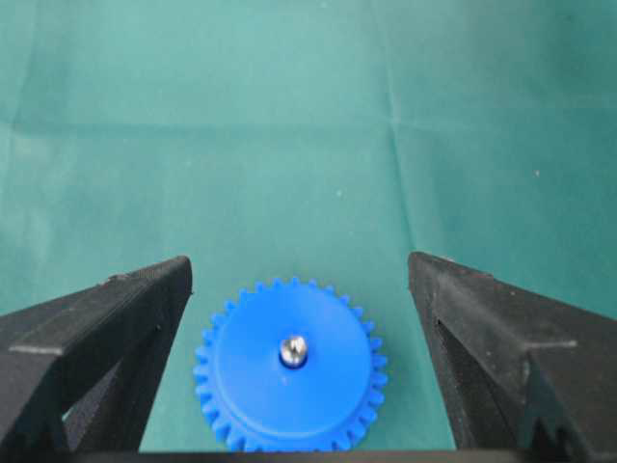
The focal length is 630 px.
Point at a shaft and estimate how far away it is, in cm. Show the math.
Location: (294, 350)
Edges: (291, 366), (295, 336)
Span in the image = √((295 − 291)² + (366 − 336)²) = 30 px
Real span ≈ 1.4 cm
Distance from the camera = focal length × real span ÷ span in the image = 630 × 1.4 ÷ 30 = 29.4 cm
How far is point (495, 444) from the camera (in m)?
0.12
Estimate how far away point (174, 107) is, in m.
0.40
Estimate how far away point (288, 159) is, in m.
0.38
